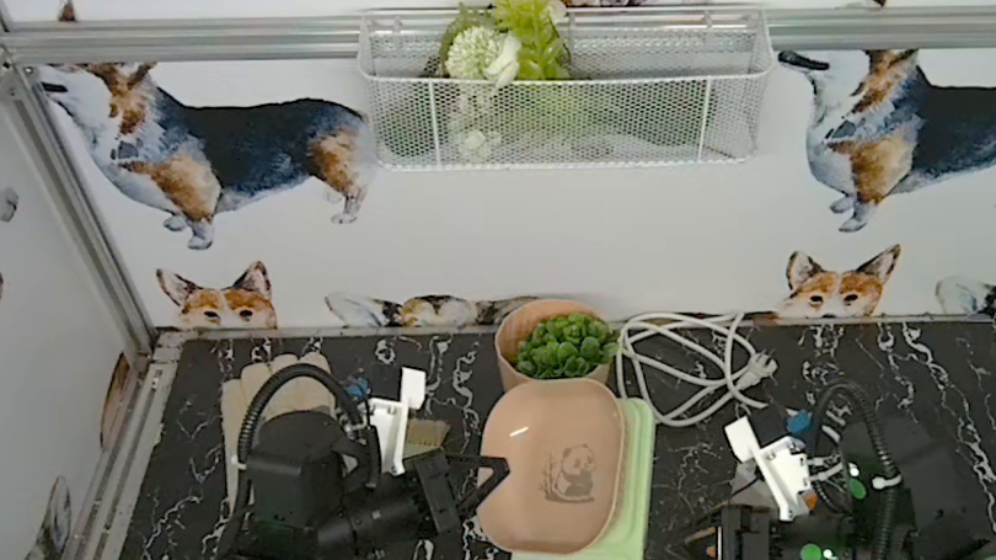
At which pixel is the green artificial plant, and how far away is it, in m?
(557, 350), 1.027 m
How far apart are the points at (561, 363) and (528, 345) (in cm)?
5.7
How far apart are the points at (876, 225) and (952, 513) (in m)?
0.65
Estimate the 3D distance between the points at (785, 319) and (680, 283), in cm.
16.1
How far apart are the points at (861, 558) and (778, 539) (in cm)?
6.2
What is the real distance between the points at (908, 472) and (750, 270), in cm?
67.5
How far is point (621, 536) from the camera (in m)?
0.74
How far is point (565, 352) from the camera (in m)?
1.02
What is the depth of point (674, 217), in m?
1.16
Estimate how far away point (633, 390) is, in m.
1.17
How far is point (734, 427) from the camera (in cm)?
73.1
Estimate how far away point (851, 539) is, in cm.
65.9
